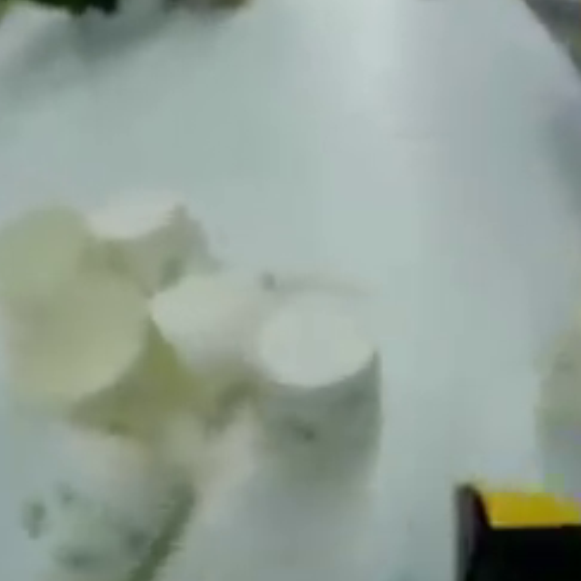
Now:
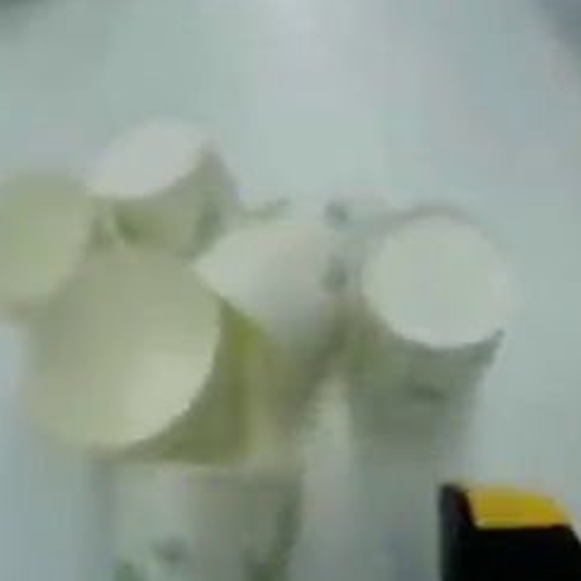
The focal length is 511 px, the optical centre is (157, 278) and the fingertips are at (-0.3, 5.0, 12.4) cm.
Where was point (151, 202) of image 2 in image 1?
[128, 244]
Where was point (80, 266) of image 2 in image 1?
[69, 282]
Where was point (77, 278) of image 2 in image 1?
[63, 290]
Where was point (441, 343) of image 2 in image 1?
[296, 385]
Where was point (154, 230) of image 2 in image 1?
[127, 267]
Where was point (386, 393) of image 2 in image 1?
[275, 427]
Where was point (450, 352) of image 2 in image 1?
[305, 394]
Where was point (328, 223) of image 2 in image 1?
[260, 286]
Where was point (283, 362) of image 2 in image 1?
[194, 388]
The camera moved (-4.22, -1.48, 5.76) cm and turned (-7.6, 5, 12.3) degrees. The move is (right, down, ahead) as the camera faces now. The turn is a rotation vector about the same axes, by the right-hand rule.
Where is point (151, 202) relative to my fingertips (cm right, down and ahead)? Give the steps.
In image 1: (128, 244)
Lens distortion: small
Without the rotation = (128, 244) rotated by (7.6, -5, -12.3) degrees = (68, 187)
Parallax in x = 68 − 151 = -83 px
Pixels from centre = 68 − 157 = -89 px
Depth = (focal length × move right − pixels from centre × move ahead) ÷ parallax = (511 × (-4.22) − (-89) × 5.76) ÷ (-83) = (-2156.42 − (-512.64)) ÷ (-83) = -1643.78 ÷ (-83) = 19.8 cm
Right of the camera = (x − centre x) × depth ÷ focal length = (151 − 157) × 19.8 ÷ 511 = -0.2 cm
Down from the camera = (y − centre y) × depth ÷ focal length = (202 − 278) × 19.8 ÷ 511 = -2.9 cm
Offset = (right, down, depth) − fingertips = (-0.2, -2.9, 19.8) − (-0.3, 5.0, 12.4) = (0.1, -7.9, 7.4) cm
Is that point where the fingertips would close? no
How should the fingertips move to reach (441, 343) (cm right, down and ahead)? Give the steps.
In image 1: (296, 385)
Lens distortion: too large to triangulate
Estimated depth ≈ 13.3 cm
Right of the camera ≈ 8.3 cm
Down from the camera ≈ 1.9 cm
Offset = (right, down, depth) − fingertips = (8.3, 1.9, 13.3) − (-0.3, 5.0, 12.4) = (8.6, -3.1, 0.9) cm
Is that point where the fingertips would close? no
